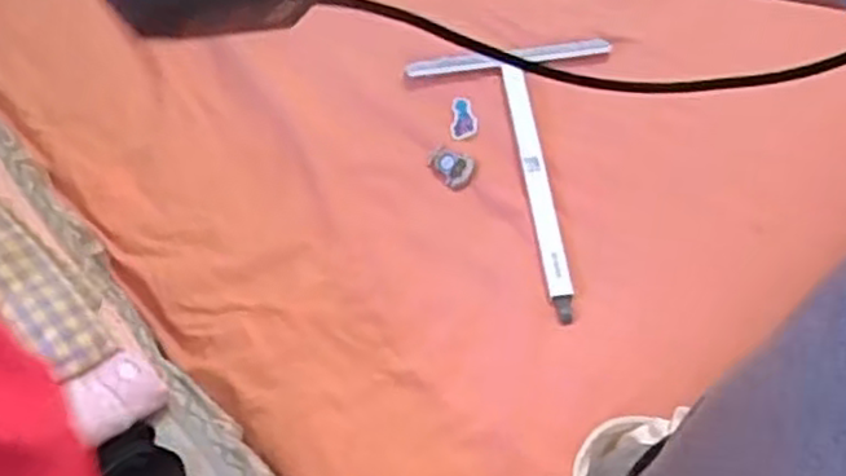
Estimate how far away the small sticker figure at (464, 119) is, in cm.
114.0
